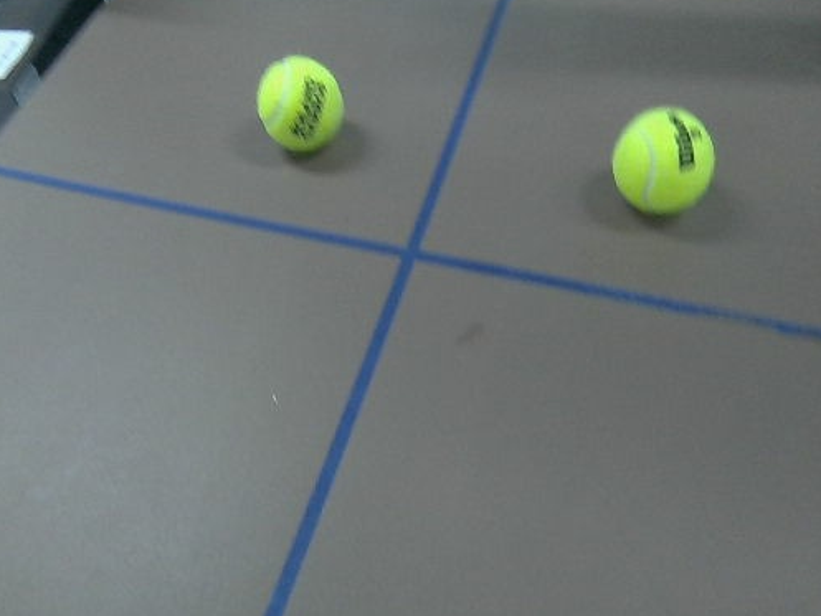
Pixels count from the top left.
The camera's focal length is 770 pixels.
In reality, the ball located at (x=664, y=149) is 0.066m wide.
